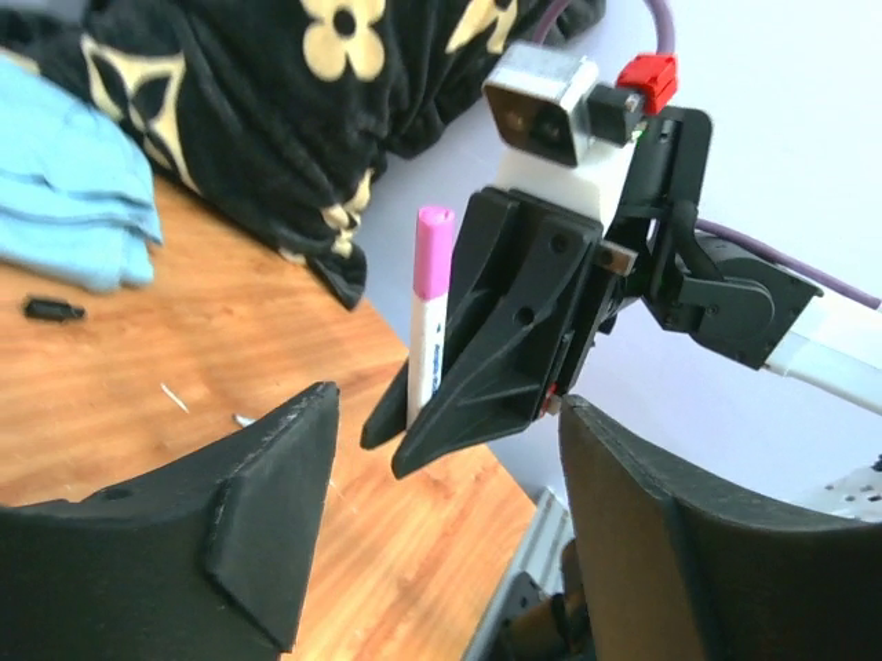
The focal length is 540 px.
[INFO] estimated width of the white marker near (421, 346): 1.2 cm.
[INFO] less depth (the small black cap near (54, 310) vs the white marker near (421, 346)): The white marker.
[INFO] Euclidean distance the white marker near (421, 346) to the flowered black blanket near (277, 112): 43.9 cm.
